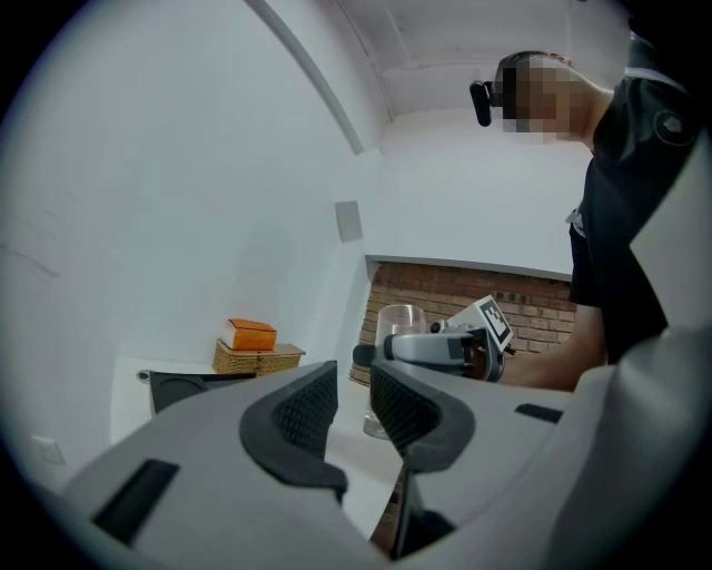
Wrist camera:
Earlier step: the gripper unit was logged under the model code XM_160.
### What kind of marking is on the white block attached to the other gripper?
A black and white square marker

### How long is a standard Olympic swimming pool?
50 metres

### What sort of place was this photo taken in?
It is an indoor room with plain white walls and a section of brick.

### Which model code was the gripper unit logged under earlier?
XM_160

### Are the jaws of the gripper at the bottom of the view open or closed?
Slightly open

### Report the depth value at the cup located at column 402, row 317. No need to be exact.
0.16 m

